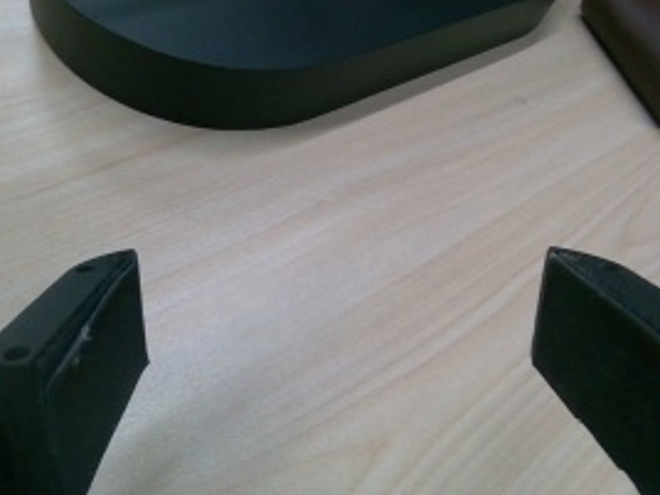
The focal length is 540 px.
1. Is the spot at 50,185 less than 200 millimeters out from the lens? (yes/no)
Yes
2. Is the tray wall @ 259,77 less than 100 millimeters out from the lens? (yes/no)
No
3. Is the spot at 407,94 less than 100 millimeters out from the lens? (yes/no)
No
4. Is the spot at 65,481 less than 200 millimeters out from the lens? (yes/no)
Yes
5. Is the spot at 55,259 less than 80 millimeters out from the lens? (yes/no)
No
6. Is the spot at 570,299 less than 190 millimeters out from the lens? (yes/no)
Yes
